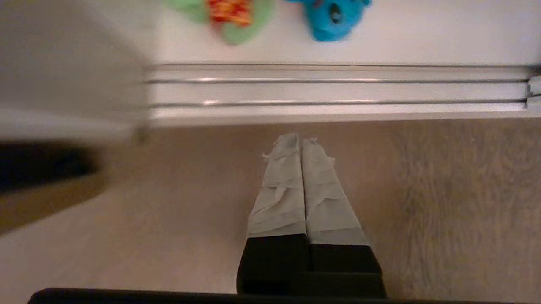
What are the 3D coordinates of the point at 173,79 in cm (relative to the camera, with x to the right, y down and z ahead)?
(-16.8, -13.3, 48.3)

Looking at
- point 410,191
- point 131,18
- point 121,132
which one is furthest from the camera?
point 410,191

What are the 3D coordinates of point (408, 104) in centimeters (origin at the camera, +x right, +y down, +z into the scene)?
(28.1, -10.2, 55.0)

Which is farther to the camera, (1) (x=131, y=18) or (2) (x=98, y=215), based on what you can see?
(2) (x=98, y=215)

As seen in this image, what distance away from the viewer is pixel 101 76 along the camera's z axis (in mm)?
304

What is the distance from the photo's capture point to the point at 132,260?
0.56m

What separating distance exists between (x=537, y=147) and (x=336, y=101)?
56.0 cm

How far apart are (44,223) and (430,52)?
2.715ft

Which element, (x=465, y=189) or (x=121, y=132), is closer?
(x=121, y=132)

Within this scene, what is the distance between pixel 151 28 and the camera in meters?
0.43

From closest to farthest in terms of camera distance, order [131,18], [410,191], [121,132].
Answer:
[131,18]
[121,132]
[410,191]

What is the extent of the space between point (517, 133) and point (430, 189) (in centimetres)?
26.5

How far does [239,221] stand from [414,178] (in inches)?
16.15

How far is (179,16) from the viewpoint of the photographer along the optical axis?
46.8cm

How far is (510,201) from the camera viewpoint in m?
0.67

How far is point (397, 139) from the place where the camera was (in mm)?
621

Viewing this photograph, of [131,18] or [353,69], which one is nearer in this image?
[131,18]

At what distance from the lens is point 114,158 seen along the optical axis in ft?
1.78

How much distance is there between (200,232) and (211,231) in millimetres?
22

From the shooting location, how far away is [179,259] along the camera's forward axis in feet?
1.87

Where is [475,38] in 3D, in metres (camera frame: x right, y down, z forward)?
(0.417, -0.234, 0.549)

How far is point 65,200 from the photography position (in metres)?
0.41

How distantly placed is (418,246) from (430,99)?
0.34 meters
